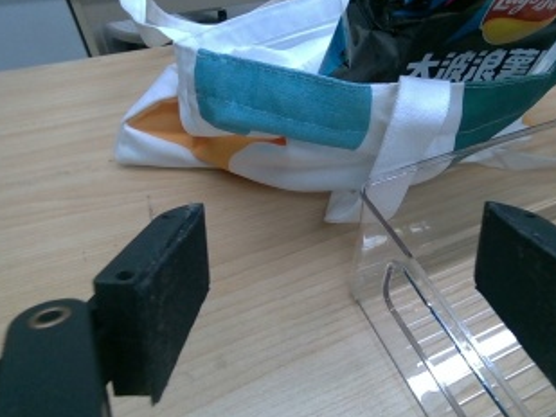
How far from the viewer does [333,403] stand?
0.606ft

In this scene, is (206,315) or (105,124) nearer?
(206,315)

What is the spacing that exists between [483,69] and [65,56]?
4.617 ft

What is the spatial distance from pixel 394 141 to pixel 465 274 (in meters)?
0.112

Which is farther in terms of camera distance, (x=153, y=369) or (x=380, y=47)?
(x=380, y=47)

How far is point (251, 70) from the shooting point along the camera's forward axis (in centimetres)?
18.9

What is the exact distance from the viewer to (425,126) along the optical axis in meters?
0.169

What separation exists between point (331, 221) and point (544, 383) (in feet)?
0.480

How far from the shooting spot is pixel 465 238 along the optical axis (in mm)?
251

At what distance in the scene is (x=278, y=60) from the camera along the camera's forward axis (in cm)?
35.5

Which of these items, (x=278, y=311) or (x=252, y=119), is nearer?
(x=252, y=119)

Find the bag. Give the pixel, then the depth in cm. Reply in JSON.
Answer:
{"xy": [279, 106], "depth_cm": 18.9}

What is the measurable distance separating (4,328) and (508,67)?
1.062 feet

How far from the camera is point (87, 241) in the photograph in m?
0.263

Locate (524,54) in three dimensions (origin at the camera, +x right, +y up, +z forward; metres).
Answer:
(0.145, 0.090, 0.219)

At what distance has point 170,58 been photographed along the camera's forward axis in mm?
451

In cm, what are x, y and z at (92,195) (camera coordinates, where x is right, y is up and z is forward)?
(-13.5, 1.0, 29.4)

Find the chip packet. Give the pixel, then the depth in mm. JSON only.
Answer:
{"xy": [468, 35], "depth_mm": 190}

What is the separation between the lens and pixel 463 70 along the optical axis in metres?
0.217
